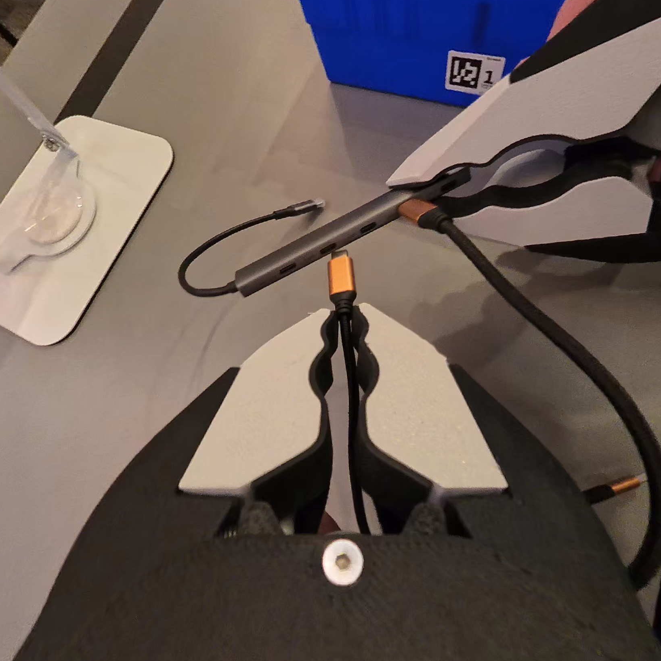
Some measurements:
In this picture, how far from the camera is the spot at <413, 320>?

23.6 cm

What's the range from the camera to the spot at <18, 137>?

39.1 cm

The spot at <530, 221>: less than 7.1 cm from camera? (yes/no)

no

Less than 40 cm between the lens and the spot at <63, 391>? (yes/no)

yes

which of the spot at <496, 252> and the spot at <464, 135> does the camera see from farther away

the spot at <496, 252>

